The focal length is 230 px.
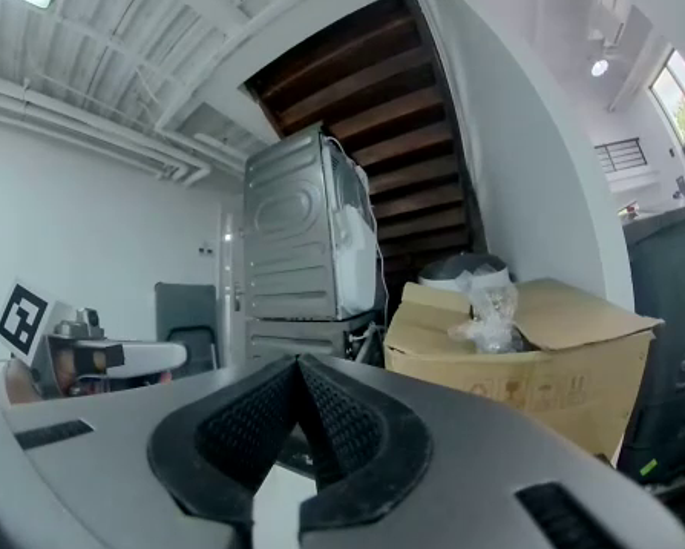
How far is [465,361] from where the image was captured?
1.364 feet

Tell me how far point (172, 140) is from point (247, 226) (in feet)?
4.862

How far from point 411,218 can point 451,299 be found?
1.520 meters

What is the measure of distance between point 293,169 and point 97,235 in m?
1.848

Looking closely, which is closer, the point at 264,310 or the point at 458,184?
the point at 264,310

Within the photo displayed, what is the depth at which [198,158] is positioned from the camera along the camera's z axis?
1750 mm

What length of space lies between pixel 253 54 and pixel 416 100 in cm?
110.7

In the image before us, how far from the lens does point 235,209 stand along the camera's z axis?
2731mm

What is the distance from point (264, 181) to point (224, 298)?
1873 mm

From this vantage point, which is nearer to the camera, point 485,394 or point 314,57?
point 485,394

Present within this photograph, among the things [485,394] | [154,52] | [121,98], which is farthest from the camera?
[121,98]

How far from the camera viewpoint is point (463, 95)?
1298mm

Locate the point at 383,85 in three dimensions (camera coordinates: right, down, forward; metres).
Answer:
(0.318, -1.234, 1.246)

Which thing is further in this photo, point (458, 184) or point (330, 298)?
point (458, 184)

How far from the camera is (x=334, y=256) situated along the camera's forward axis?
2.848ft

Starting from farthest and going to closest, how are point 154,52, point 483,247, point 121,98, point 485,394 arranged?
point 483,247 > point 121,98 > point 154,52 > point 485,394

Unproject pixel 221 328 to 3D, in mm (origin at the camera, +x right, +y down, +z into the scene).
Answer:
(-1285, 623, 2310)

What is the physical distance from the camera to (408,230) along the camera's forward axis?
2.263 m

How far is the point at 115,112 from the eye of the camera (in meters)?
1.127

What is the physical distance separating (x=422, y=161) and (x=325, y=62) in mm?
1068

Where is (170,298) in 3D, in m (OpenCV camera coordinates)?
(-1.513, 0.260, 1.756)

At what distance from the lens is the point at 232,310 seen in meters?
2.508

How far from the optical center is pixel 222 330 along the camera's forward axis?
7.706ft
